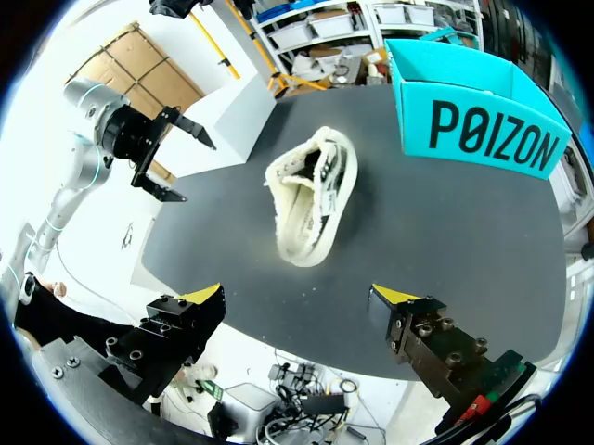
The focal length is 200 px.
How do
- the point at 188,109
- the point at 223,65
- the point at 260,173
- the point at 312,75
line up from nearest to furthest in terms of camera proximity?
the point at 260,173 → the point at 188,109 → the point at 223,65 → the point at 312,75

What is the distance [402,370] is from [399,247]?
0.183 metres

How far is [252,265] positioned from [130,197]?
1.351 m

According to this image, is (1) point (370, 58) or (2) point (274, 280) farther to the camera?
(1) point (370, 58)

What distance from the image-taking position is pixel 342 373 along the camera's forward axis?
67.8cm

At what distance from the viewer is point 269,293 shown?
12.12 inches

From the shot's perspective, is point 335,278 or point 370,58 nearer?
point 335,278

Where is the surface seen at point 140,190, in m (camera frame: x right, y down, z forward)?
(-1.172, -0.223, 1.102)

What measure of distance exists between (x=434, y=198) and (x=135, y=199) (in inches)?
64.53

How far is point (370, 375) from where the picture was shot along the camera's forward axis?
0.194 metres

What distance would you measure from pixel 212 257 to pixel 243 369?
3.149 feet

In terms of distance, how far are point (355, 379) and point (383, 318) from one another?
895mm

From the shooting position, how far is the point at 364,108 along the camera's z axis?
1.363 ft

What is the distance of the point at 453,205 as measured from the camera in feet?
0.800

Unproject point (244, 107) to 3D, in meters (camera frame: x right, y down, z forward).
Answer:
(-0.147, -0.310, 0.459)

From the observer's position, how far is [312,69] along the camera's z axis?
1919 mm

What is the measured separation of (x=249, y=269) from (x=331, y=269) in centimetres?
15.2

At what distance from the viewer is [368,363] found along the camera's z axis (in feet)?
0.668

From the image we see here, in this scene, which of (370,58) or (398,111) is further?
(370,58)

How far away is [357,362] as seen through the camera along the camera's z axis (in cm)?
21.0

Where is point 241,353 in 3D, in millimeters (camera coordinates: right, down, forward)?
(-338, 798, 943)

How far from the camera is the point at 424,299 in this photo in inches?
3.01

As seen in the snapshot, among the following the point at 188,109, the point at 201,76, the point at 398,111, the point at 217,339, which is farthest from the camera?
the point at 201,76
